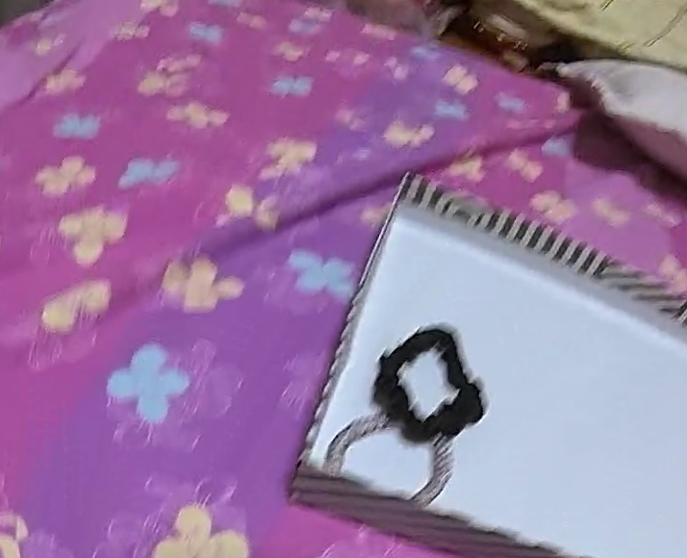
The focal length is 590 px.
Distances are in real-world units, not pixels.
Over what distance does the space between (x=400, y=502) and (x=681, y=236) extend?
476 millimetres

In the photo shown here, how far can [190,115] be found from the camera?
46.4 cm

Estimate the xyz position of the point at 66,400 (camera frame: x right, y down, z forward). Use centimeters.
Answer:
(-13.1, 5.1, 25.3)

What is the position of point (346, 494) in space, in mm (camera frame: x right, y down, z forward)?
(1, 85, 225)

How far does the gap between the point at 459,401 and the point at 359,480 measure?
90 millimetres

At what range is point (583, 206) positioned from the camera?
50.8 centimetres

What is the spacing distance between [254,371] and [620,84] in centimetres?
52.4

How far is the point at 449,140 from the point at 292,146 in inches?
5.31

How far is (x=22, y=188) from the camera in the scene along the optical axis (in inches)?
14.31

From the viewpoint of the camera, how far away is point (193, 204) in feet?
1.189

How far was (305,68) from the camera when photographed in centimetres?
57.8

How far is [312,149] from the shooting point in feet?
1.488

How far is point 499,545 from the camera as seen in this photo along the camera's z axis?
8.65 inches

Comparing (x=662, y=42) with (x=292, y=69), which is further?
(x=662, y=42)

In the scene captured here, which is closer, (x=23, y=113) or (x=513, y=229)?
(x=513, y=229)

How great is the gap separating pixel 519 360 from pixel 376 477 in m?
0.126

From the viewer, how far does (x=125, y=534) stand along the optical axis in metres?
0.215

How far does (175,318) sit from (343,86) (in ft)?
1.137

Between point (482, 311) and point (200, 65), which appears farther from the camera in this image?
point (200, 65)

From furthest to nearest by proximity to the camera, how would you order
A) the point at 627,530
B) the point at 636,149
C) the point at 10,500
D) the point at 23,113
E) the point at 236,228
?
1. the point at 636,149
2. the point at 23,113
3. the point at 236,228
4. the point at 627,530
5. the point at 10,500

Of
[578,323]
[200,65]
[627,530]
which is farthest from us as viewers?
[200,65]

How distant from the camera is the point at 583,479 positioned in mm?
286

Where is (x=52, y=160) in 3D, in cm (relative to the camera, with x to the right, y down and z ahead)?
(-20.8, -9.8, 39.2)
